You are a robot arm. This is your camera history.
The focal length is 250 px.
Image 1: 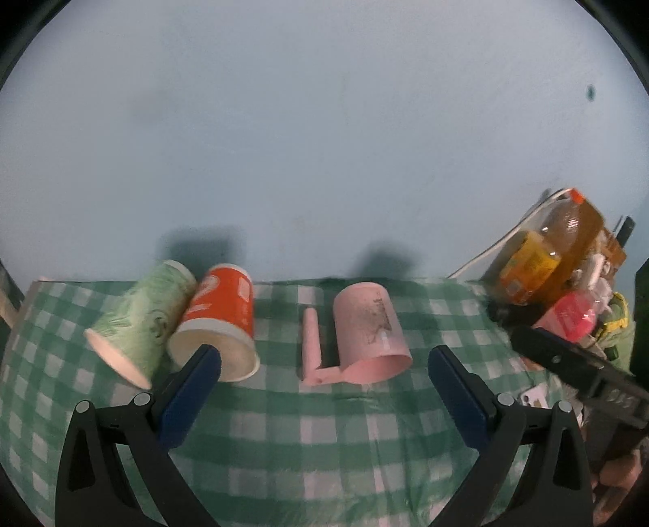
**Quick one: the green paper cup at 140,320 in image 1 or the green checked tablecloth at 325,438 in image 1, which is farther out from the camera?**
As for the green checked tablecloth at 325,438 in image 1 and the green paper cup at 140,320 in image 1, the farther away is the green checked tablecloth.

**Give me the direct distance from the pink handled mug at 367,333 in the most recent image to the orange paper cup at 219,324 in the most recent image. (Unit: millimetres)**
A straight line from the pink handled mug at 367,333 in the most recent image to the orange paper cup at 219,324 in the most recent image would be 135 millimeters long.

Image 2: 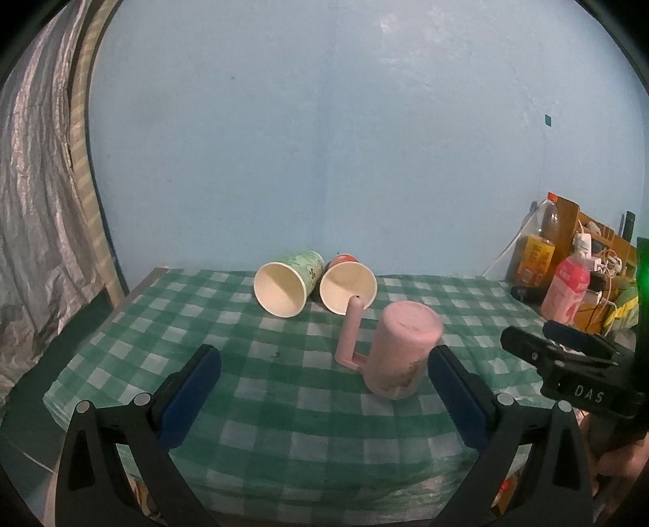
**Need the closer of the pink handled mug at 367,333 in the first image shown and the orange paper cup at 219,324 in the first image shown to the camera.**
Between the pink handled mug at 367,333 in the first image shown and the orange paper cup at 219,324 in the first image shown, the one more in the foreground is the orange paper cup.

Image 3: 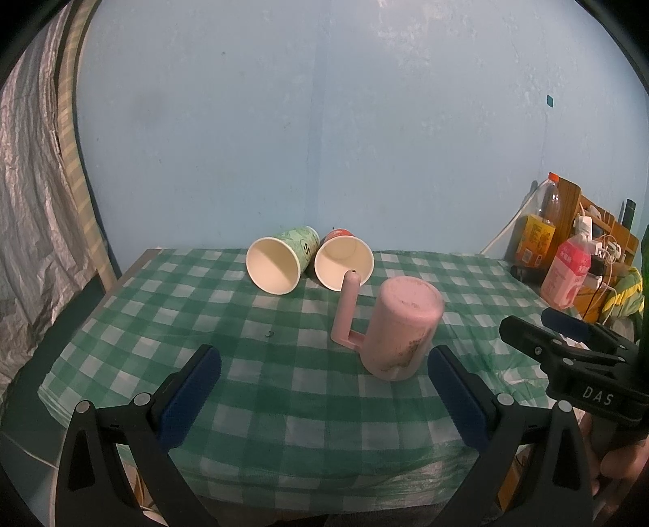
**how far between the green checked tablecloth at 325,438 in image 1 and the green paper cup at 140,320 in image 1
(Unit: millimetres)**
distance from the green checked tablecloth at 325,438 in image 1 to the green paper cup at 140,320 in image 1 is roughly 209 millimeters

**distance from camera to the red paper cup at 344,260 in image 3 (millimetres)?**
The camera sees the red paper cup at 344,260 in image 3 at a depth of 421 millimeters.

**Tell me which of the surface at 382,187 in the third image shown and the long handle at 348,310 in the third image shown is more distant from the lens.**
Between the surface at 382,187 in the third image shown and the long handle at 348,310 in the third image shown, the greater distance from the camera belongs to the surface at 382,187 in the third image shown.

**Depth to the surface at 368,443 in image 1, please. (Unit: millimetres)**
The distance between the lens and the surface at 368,443 in image 1 is 211 millimeters.

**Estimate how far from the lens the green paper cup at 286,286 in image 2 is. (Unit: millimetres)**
The estimated depth of the green paper cup at 286,286 in image 2 from the camera is 409 millimeters.

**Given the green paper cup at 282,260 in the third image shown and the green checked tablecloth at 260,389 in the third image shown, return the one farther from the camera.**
For the green paper cup at 282,260 in the third image shown versus the green checked tablecloth at 260,389 in the third image shown, the deeper object is the green paper cup.

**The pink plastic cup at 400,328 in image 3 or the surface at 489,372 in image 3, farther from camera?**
Of the two, the pink plastic cup at 400,328 in image 3 and the surface at 489,372 in image 3, the farther is the surface at 489,372 in image 3.

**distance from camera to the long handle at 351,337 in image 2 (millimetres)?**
The distance between the lens and the long handle at 351,337 in image 2 is 281 millimeters.

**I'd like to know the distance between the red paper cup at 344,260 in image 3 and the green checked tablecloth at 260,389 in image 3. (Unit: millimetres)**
A string stretched from the red paper cup at 344,260 in image 3 to the green checked tablecloth at 260,389 in image 3 would measure 258 millimeters.

